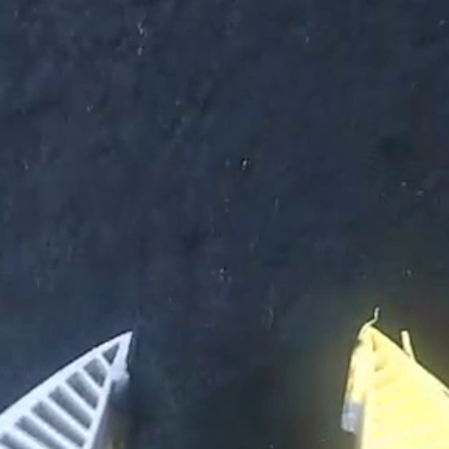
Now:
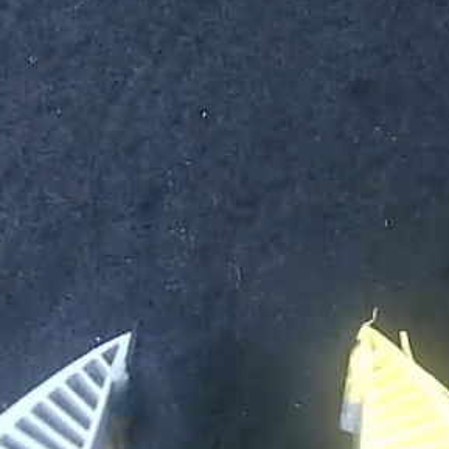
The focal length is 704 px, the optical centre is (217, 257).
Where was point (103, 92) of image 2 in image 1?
[152, 139]
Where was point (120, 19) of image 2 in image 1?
[171, 72]
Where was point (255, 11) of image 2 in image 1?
[295, 69]
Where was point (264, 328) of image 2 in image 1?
[293, 365]
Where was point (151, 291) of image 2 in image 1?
[190, 325]
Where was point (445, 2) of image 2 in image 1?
out of view
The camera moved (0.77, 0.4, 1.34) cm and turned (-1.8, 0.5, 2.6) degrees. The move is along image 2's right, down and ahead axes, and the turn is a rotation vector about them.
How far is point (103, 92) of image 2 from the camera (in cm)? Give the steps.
Same point in image 1: (152, 139)
Lens distortion: small
Corrected for the turn = (152, 139) rotated by (1.8, -0.5, -2.6) degrees = (140, 119)
Shift in x = 140 − 103 = 37 px
Pixels from centre = 140 − 217 = -77 px
Depth = (focal length × move right − pixels from centre × move ahead) ÷ shift = (704 × 0.77 − (-77) × 1.34) ÷ 37 = (542.08 − (-103.18)) ÷ 37 = 645.26 ÷ 37 = 17.4 cm
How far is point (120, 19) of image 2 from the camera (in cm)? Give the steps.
Same point in image 1: (171, 72)
Lens distortion: small
Corrected for the turn = (171, 72) rotated by (1.8, -0.5, -2.6) degrees = (155, 50)
Shift in x = 155 − 120 = 35 px
Pixels from centre = 155 − 217 = -62 px
Depth = (focal length × move right − pixels from centre × move ahead) ÷ shift = (704 × 0.77 − (-62) × 1.34) ÷ 35 = (542.08 − (-83.08)) ÷ 35 = 625.16 ÷ 35 = 17.9 cm
